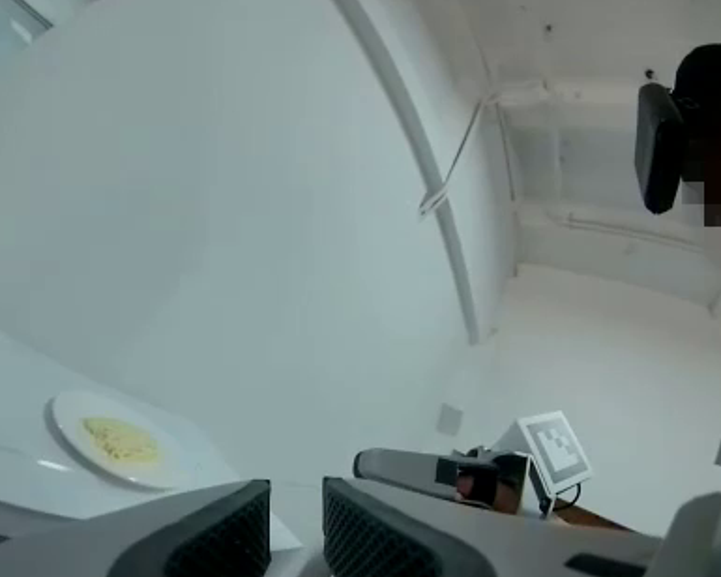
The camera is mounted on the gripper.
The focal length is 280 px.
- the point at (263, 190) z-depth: 23.6 inches
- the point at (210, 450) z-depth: 13.7 inches
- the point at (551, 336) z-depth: 78.0 inches
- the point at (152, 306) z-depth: 17.1 inches
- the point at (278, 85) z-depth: 23.4 inches
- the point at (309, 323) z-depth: 30.0 inches
